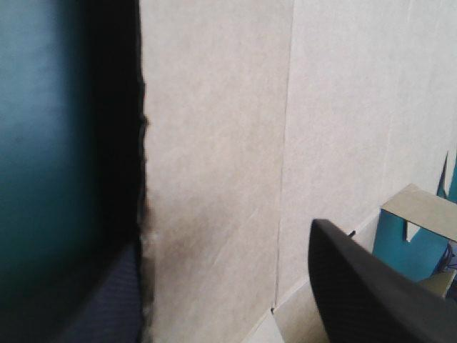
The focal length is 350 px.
The left-right offset of the box at pixel (215,143) with respect to the end effector is 5 mm to the left.
The box at pixel (215,143) appears at a camera distance of 125 mm.
